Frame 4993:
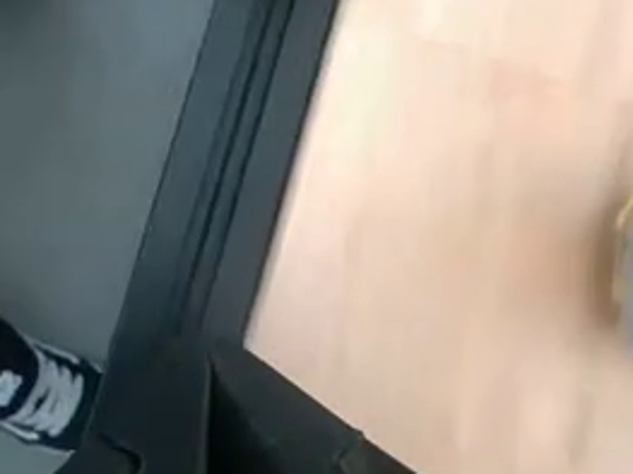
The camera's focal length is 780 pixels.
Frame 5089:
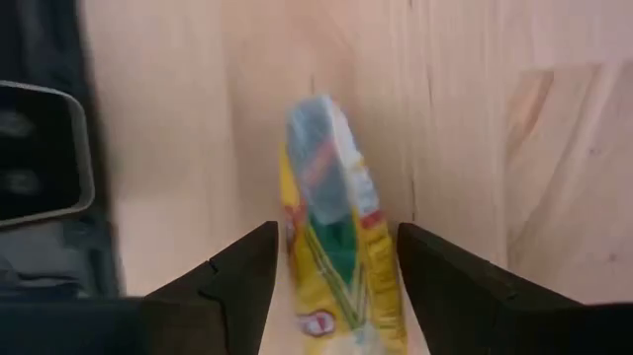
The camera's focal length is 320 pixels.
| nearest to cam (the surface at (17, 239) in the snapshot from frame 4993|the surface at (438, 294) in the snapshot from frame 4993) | the surface at (438, 294) in the snapshot from frame 4993 |
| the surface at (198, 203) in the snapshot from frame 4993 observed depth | 12.8 cm |
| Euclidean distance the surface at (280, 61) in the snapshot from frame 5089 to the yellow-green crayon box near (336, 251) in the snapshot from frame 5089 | 6.8 cm |
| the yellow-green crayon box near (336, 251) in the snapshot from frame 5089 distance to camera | 9.4 cm |
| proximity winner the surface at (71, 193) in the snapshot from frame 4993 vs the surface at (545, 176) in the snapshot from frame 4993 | the surface at (545, 176) in the snapshot from frame 4993 |
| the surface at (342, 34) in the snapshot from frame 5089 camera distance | 10.8 cm |
